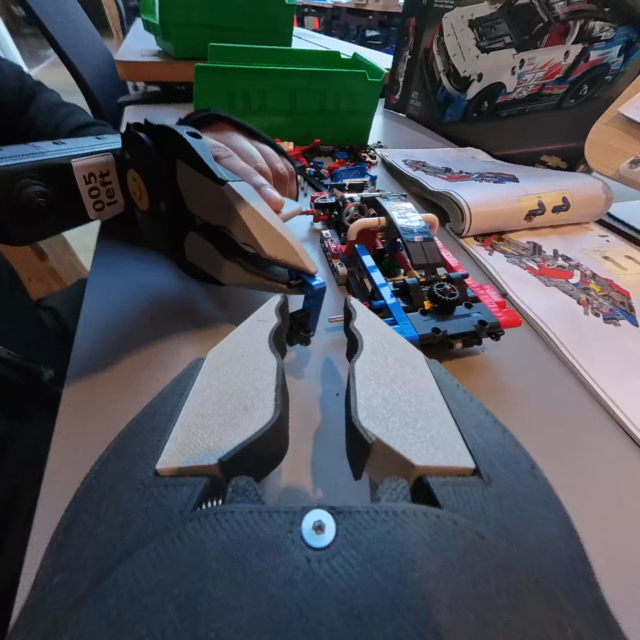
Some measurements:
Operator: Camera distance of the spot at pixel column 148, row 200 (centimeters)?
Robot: 19.6
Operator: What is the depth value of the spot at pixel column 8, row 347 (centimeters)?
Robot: 21.6
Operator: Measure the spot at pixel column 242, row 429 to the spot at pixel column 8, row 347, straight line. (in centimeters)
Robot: 25.9
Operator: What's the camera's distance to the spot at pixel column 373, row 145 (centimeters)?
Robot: 52.4
